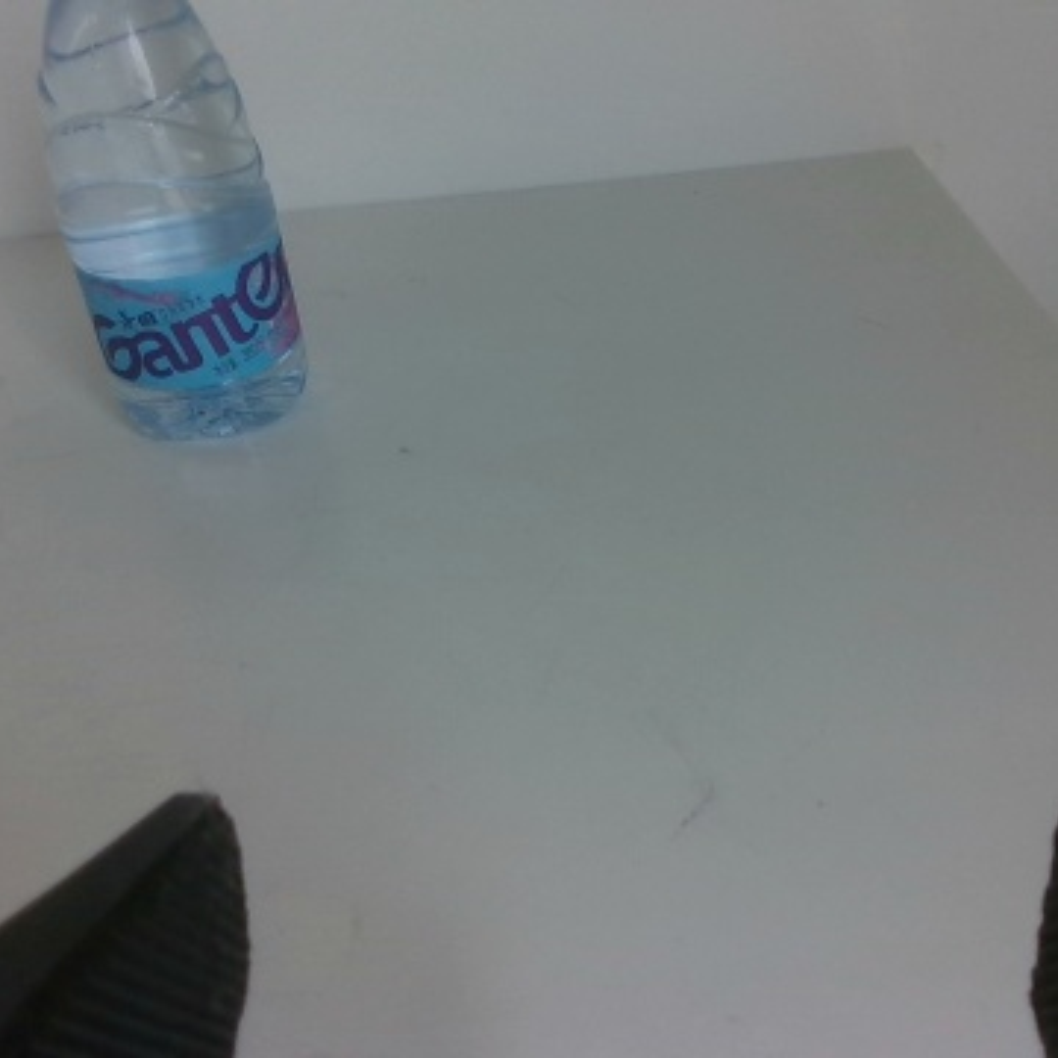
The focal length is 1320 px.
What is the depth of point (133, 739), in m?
0.338
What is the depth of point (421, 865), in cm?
29.7
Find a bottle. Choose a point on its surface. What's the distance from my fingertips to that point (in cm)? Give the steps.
Where the fingertips would meet: at (638, 894), depth ≈ 11.9 cm
Bottle: at (154, 160), depth ≈ 40.6 cm
Forward = object depth - fingertip depth = 40.6 - 11.9 = 28.7 cm
Right of the fingertips ≈ -13.0 cm
Down from the fingertips ≈ -14.7 cm
Distance = sqrt(forward^2 + right^2 + down^2) = sqrt(28.7^2 + (-13.0)^2 + (-14.7)^2) = 34.8 cm
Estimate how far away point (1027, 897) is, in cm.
27.9
